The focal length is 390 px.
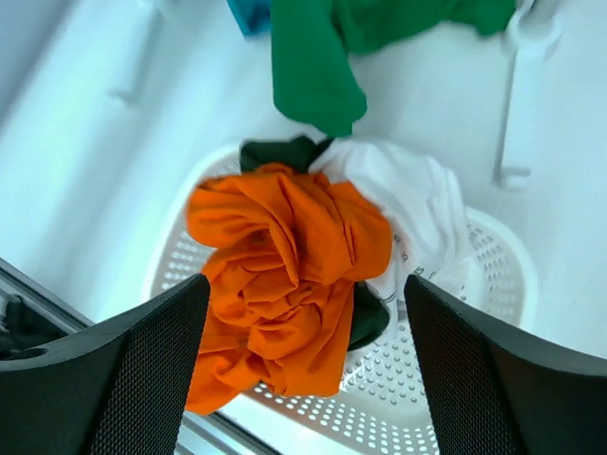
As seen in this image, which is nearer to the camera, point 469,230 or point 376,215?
point 376,215

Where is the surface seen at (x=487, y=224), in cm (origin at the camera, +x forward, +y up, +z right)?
(33.8, 0.3, 16.1)

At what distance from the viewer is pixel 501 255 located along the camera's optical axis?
350 millimetres

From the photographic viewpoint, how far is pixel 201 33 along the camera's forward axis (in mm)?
556

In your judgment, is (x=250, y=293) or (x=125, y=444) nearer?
(x=125, y=444)

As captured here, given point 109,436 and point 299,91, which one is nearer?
point 109,436

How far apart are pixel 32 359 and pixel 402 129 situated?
0.443 meters

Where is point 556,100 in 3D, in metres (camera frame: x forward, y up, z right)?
(0.425, 0.141, 0.280)

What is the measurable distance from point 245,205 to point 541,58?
0.375 m

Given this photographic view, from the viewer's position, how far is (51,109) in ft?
1.955

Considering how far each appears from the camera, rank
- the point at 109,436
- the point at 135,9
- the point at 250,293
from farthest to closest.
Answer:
1. the point at 135,9
2. the point at 250,293
3. the point at 109,436

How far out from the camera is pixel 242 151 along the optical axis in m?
0.376

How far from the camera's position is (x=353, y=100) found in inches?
12.10

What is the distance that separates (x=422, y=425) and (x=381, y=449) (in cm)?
6.5

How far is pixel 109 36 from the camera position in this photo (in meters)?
0.597

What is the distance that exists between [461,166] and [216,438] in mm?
412

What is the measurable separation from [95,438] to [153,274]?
1.161 ft

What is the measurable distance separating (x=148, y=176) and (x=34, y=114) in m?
0.241

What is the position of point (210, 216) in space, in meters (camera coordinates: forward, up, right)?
(0.313, 0.009, -0.074)

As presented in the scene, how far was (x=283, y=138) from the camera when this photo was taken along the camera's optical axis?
489mm

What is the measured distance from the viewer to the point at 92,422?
0.071m

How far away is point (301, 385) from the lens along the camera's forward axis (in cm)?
31.9

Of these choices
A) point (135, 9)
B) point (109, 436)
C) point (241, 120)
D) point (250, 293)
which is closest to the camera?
point (109, 436)
